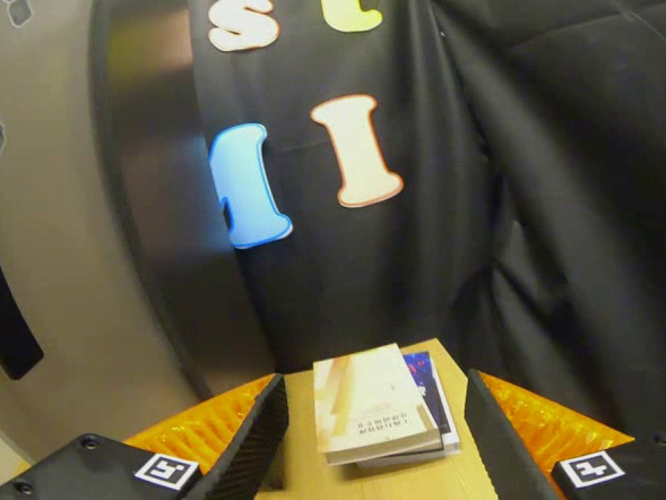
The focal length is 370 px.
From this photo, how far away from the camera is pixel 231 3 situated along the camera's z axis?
0.736 m

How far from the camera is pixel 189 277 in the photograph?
0.401 m

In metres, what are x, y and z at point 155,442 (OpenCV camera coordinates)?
(-0.058, 0.069, 0.088)

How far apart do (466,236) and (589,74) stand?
562 millimetres

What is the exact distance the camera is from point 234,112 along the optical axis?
0.779 metres

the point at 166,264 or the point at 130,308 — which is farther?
the point at 166,264

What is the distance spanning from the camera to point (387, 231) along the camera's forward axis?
88.7 centimetres

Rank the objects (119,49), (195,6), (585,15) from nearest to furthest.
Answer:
(119,49)
(585,15)
(195,6)

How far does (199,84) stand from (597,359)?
1.133 metres

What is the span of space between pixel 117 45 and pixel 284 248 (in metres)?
0.619

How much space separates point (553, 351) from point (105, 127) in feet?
3.154

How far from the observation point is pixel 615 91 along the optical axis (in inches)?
14.42

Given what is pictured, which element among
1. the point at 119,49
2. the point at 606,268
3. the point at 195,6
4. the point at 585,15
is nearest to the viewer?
the point at 119,49

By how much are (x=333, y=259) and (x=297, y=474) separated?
551mm

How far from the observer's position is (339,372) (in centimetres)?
59.8

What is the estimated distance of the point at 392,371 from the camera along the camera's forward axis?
21.72 inches

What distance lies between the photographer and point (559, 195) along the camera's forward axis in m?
0.591

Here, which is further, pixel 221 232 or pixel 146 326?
pixel 221 232

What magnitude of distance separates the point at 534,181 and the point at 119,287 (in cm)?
73.8

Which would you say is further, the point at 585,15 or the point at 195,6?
the point at 195,6

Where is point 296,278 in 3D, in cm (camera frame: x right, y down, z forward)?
(-8.6, 7.8, 84.3)

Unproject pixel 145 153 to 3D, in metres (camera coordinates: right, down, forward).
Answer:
(-0.204, -0.112, 0.335)

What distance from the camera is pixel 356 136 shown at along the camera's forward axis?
33.19 inches
